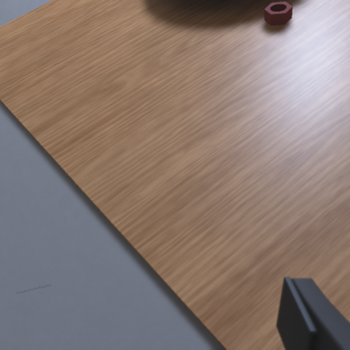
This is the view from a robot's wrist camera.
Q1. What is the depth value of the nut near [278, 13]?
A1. 10.7 in

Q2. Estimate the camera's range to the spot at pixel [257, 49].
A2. 10.3 in

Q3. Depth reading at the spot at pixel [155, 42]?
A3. 11.4 in

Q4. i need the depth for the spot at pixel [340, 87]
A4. 8.8 in

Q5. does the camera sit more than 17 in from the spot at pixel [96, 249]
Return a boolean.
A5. false

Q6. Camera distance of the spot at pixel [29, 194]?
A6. 8.3 in

